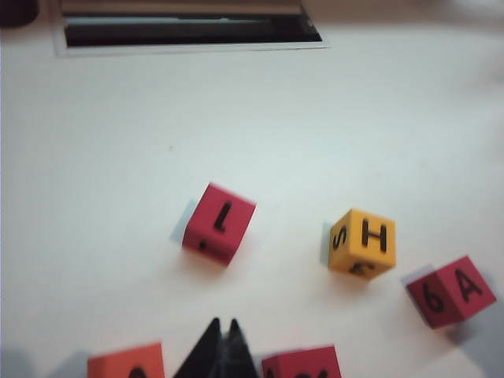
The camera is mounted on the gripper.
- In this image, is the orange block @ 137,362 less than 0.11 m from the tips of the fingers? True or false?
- False
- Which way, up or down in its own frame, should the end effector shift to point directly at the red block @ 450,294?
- Down.
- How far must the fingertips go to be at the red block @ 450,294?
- Roughly 12.9 in.
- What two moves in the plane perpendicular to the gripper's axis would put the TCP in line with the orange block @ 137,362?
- 3.1 in left / 6.1 in down.
